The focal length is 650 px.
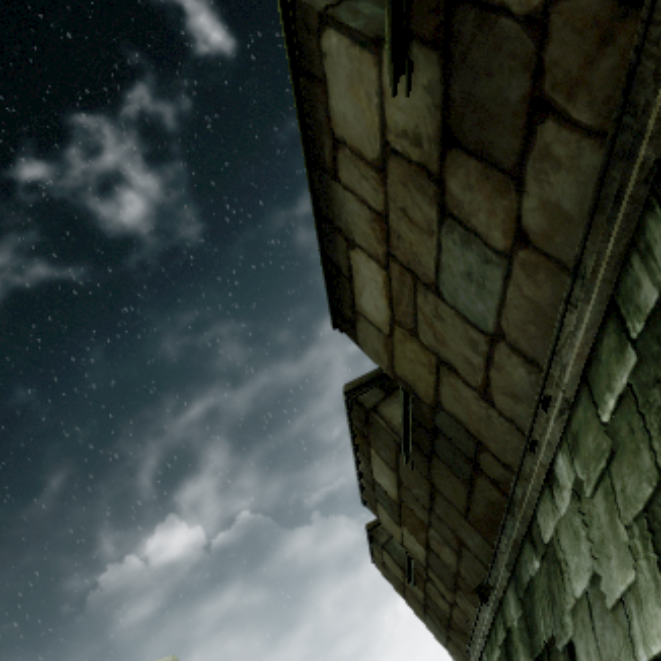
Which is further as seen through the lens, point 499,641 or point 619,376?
point 499,641

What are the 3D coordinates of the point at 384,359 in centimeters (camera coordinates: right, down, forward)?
(39, 19, 460)

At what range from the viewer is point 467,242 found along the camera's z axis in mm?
2913

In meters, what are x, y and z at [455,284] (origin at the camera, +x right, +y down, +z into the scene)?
(0.63, -0.24, 3.22)

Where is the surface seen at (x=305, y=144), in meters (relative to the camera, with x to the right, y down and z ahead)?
(-0.14, -1.08, 3.67)

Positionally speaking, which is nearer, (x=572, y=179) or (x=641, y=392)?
(x=641, y=392)

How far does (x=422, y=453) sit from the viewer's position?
511 cm

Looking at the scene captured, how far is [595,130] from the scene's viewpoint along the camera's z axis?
6.49 ft

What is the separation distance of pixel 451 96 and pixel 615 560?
176 centimetres

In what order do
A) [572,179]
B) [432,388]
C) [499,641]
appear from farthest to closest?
1. [499,641]
2. [432,388]
3. [572,179]

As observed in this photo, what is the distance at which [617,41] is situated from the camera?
1734 mm

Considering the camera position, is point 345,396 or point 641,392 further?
point 345,396

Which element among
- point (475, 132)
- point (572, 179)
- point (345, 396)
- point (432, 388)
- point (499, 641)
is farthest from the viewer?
point (345, 396)

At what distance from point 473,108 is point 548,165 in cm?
37

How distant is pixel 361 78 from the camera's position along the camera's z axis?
283 centimetres

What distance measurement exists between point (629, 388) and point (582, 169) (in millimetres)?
726

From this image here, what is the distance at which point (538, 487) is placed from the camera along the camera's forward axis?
324 cm

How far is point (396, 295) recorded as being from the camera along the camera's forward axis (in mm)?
3837

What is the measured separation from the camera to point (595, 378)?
222cm

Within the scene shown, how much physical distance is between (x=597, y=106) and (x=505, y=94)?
367 mm

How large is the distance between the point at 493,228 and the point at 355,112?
902 mm

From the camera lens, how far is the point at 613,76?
71.2 inches

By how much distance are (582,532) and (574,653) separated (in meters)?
0.71
